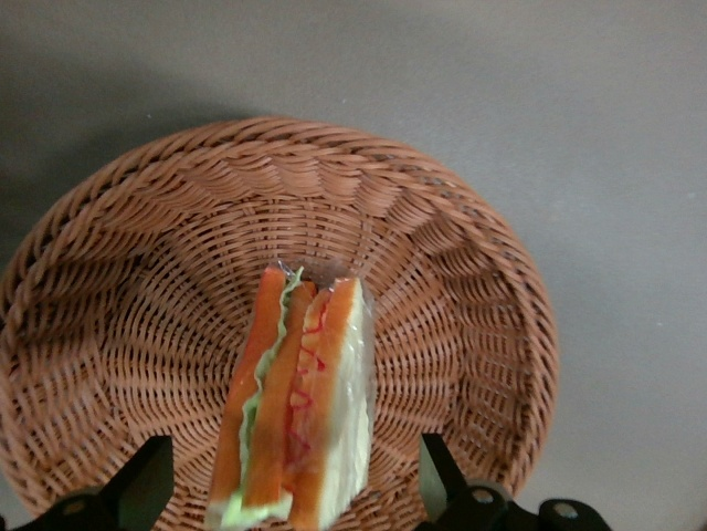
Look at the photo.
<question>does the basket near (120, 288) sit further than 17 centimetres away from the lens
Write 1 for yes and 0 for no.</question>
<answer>1</answer>
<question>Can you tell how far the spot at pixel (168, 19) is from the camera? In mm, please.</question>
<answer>203 millimetres</answer>
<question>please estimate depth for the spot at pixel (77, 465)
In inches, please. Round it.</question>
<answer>9 inches</answer>
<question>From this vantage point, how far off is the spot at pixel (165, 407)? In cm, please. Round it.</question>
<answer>24 centimetres</answer>
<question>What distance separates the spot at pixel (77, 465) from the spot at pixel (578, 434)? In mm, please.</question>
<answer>321 millimetres</answer>
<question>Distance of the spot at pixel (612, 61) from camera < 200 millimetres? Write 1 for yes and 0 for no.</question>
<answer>0</answer>
